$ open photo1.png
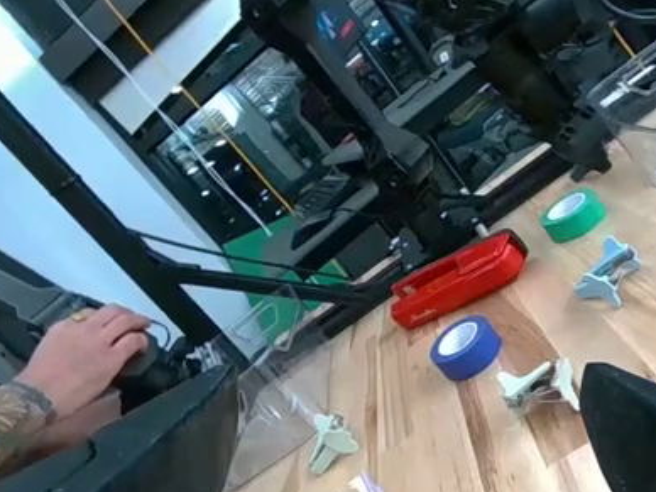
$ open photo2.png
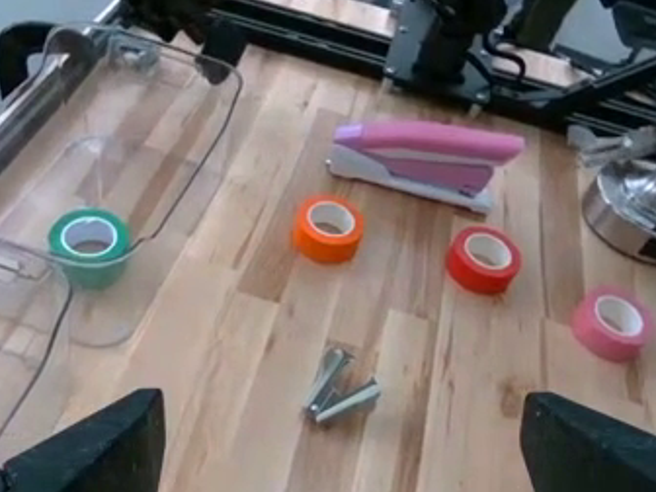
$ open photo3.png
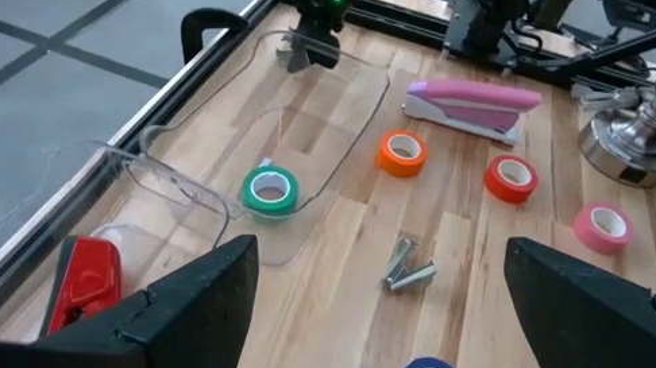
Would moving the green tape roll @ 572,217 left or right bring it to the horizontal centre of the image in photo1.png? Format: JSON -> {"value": "left"}
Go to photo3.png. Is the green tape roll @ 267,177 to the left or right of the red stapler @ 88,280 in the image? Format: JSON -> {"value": "right"}
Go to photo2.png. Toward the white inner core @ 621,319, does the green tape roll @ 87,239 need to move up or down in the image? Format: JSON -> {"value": "down"}
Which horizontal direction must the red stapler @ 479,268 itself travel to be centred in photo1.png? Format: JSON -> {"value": "left"}
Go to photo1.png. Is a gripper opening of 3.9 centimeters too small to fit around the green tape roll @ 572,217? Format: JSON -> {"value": true}
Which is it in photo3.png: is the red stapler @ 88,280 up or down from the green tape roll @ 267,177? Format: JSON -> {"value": "down"}
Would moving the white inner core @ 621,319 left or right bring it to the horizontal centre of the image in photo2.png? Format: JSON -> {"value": "left"}
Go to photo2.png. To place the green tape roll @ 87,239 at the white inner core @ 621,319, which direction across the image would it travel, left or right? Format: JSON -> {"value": "right"}
